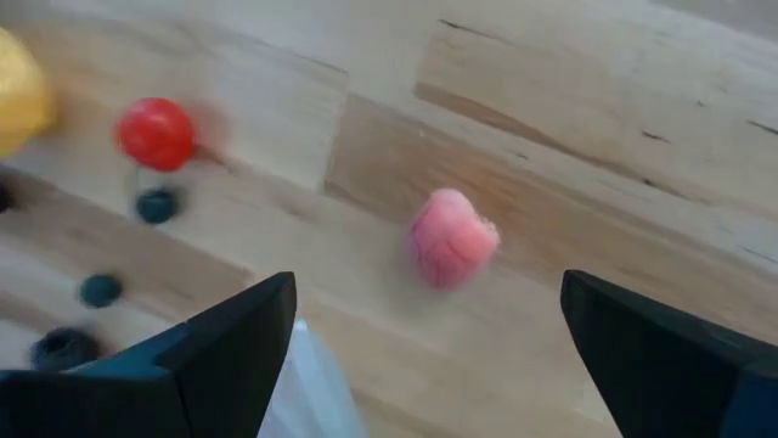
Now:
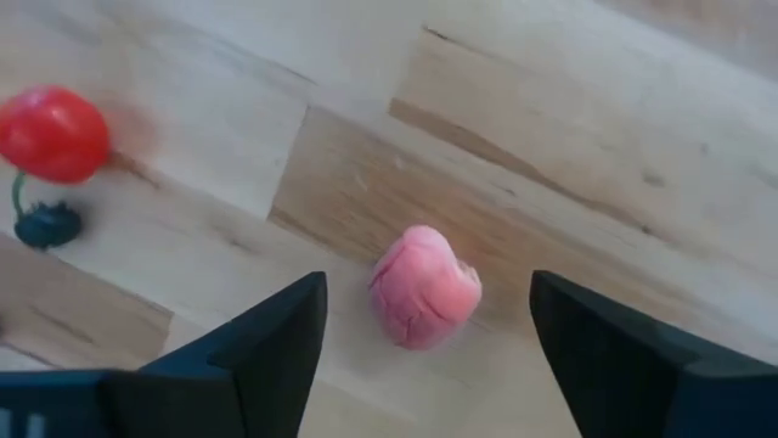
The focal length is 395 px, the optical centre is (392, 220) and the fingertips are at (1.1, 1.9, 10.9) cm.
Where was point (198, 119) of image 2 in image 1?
[259, 113]
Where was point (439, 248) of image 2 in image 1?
[461, 206]
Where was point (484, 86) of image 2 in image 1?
[494, 66]
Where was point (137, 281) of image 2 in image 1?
[223, 247]
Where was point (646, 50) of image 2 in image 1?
[638, 21]
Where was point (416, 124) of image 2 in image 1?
[437, 103]
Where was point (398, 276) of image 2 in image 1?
[427, 230]
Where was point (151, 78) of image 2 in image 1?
[221, 82]
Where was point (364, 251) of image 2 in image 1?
[400, 211]
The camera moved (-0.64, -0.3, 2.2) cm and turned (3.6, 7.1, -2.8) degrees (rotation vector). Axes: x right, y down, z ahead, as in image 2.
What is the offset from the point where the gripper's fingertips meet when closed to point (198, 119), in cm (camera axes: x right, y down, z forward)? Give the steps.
Match in image 1: (259, 113)
Lens distortion: small
With the camera's turn undone = (259, 113) rotated by (-3.6, -7.1, 2.8) degrees = (210, 127)
Parallax in x = 210 − 198 = 12 px
Pixels from centre = 210 − 392 = -182 px
Depth = (focal length × move right − pixels from centre × move ahead) ÷ parallax = (395 × (-0.64) − (-182) × 2.2) ÷ 12 = (-252.8 − (-400.4)) ÷ 12 = 147.6 ÷ 12 = 12.3 cm
Right of the camera = (x − centre x) × depth ÷ focal length = (198 − 392) × 12.3 ÷ 395 = -6.0 cm
Down from the camera = (y − centre y) × depth ÷ focal length = (119 − 220) × 12.3 ÷ 395 = -3.1 cm
Offset = (right, down, depth) − fingertips = (-6.0, -3.1, 12.3) − (1.1, 1.9, 10.9) = (-7.1, -5.0, 1.4) cm
Between the fingers? no
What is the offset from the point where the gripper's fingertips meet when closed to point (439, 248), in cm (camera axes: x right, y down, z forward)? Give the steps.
Match in image 1: (461, 206)
Lens distortion: small
With the camera's turn undone = (461, 206) rotated by (-3.6, -7.1, 2.8) degrees = (411, 233)
Parallax in x = 411 − 439 = -28 px
Pixels from centre = 411 − 392 = 19 px
Depth = (focal length × move right − pixels from centre × move ahead) ÷ parallax = (395 × (-0.64) − 19 × 2.2) ÷ (-28) = (-252.8 − 41.8) ÷ (-28) = -294.6 ÷ (-28) = 10.5 cm
Right of the camera = (x − centre x) × depth ÷ focal length = (439 − 392) × 10.5 ÷ 395 = 1.2 cm
Down from the camera = (y − centre y) × depth ÷ focal length = (248 − 220) × 10.5 ÷ 395 = 0.7 cm
Offset = (right, down, depth) − fingertips = (1.2, 0.7, 10.5) − (1.1, 1.9, 10.9) = (0.1, -1.2, -0.4) cm
Between the fingers? maybe
